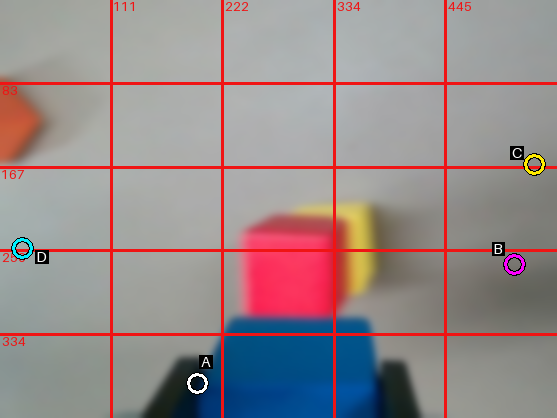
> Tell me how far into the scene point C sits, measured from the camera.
Somewhere near 32.8 centimeters.
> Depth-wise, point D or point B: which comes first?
Point B is nearer.
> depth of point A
Its depth is about 15.3 centimeters.
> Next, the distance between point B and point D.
I'd say 38.7 centimeters.
